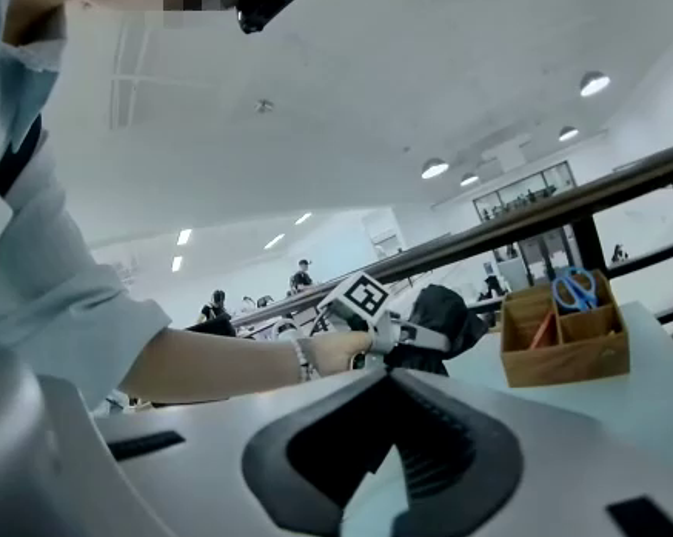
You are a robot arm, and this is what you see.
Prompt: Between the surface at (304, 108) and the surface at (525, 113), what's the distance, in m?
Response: 5.27 m

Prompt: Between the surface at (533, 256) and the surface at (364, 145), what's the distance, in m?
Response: 6.47 m

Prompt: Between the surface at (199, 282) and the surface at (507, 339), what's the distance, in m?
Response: 7.78 m

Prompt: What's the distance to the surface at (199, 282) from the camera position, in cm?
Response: 675 cm

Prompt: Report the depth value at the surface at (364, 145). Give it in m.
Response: 4.12 m

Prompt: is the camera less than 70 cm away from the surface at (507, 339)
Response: yes

